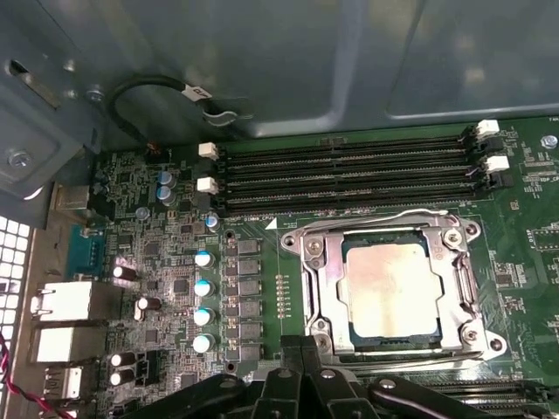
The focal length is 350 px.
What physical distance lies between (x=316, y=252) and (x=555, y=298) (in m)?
0.117

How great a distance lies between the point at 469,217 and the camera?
0.180 meters

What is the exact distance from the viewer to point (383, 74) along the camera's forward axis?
15.8cm

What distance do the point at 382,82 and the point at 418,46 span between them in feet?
0.078

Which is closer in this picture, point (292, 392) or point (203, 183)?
point (292, 392)

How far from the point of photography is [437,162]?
0.186 m

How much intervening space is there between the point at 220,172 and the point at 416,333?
0.124 metres

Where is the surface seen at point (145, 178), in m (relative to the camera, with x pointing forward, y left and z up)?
(0.201, 0.077, 0.020)

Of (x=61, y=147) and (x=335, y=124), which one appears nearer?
(x=61, y=147)

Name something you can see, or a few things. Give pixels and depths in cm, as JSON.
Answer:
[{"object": "green circuit board", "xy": [263, 227], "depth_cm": 18.7}, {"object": "small square cpu", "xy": [390, 291], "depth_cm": 16.5}]

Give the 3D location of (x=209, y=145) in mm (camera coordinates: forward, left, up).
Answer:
(183, 36, 36)

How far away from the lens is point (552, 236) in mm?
174

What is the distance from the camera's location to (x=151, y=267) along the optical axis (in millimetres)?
185

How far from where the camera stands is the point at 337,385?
10.1 cm

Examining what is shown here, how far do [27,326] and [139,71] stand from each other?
0.395 feet

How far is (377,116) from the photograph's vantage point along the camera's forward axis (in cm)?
19.0

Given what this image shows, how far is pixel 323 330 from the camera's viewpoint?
0.166m
